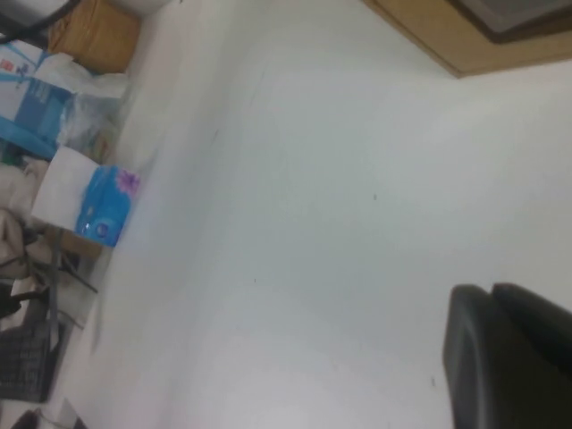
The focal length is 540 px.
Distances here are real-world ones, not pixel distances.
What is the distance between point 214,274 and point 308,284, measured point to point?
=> Roughly 16.9 cm in a straight line.
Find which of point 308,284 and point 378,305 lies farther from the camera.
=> Point 308,284 is more distant.
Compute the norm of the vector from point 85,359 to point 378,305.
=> The distance is about 59.6 cm.
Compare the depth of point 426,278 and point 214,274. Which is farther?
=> It would be point 214,274.
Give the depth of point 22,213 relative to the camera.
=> About 100.8 cm from the camera.
